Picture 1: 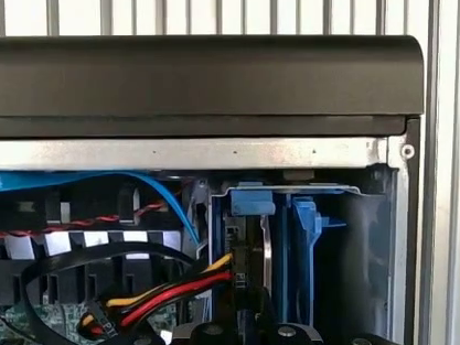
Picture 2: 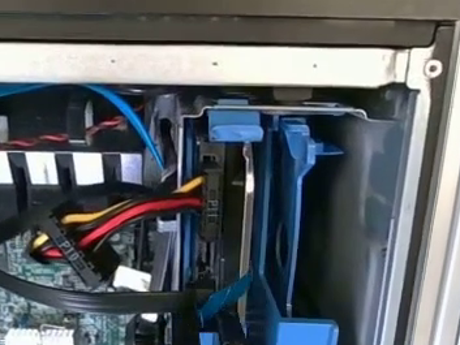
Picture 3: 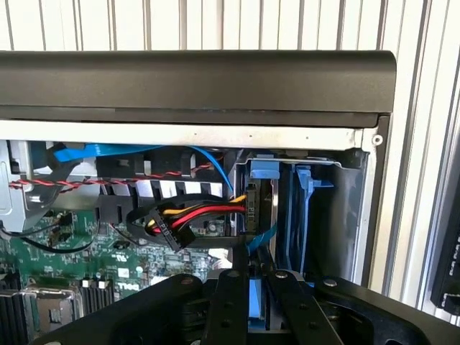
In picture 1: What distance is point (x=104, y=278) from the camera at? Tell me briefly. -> About 22.7 cm.
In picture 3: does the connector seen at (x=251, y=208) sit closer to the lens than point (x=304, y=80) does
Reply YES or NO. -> NO.
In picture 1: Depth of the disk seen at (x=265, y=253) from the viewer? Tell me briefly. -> Estimated at 17.5 cm.
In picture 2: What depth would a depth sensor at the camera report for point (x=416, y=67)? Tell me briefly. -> Somewhere near 15.0 cm.
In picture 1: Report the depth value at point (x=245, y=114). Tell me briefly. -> I'd say 15.0 cm.
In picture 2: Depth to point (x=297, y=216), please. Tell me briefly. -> Close to 19.7 cm.
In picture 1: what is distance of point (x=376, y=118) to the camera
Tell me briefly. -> Around 15.4 cm.
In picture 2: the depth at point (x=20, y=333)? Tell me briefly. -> It's roughly 30.7 cm from the lens.
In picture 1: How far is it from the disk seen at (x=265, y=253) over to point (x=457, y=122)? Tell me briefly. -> Approximately 23.2 cm.
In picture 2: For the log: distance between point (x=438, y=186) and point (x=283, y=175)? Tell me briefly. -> It comes to 18.1 cm.
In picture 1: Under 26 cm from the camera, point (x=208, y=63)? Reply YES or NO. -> YES.
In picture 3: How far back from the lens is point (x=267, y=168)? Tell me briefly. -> Its depth is about 15.3 cm.
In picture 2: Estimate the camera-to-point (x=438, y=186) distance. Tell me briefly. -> About 34.9 cm.
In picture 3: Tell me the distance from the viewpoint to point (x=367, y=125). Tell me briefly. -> 13.4 cm, roughly.
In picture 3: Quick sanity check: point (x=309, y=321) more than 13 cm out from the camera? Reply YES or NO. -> NO.
